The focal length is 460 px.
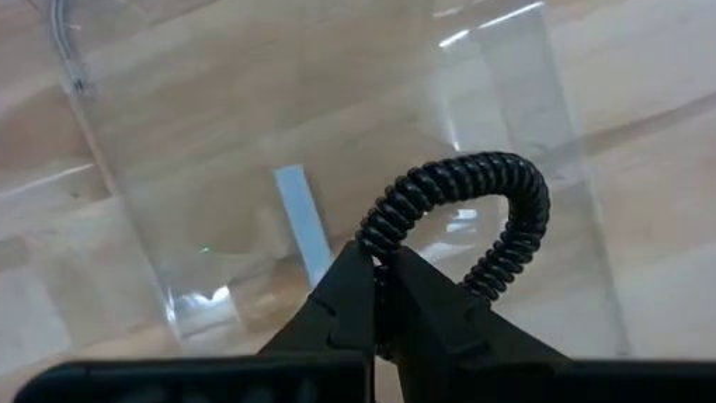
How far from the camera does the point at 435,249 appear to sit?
0.552 ft

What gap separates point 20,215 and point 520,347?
17.7cm

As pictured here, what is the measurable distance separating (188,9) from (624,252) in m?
0.181

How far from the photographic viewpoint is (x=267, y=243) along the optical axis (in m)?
0.166

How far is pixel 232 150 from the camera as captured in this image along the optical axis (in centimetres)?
16.0

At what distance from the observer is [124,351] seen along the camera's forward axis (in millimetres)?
172

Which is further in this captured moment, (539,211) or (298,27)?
(298,27)

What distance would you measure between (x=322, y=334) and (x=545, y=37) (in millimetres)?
140

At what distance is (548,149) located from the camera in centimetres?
16.5

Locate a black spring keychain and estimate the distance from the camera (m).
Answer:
(534, 209), 0.123 m

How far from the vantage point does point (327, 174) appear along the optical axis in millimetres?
163

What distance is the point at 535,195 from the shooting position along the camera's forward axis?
0.121 m

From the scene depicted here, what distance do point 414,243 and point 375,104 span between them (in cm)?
5.2

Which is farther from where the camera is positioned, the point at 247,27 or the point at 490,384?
the point at 247,27

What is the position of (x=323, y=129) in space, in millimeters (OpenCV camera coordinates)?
(-12, -25, 160)

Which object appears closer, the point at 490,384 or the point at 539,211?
the point at 490,384

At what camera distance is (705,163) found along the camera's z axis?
0.169 metres

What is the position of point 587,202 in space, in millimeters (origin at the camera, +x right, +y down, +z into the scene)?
(84, 0, 169)
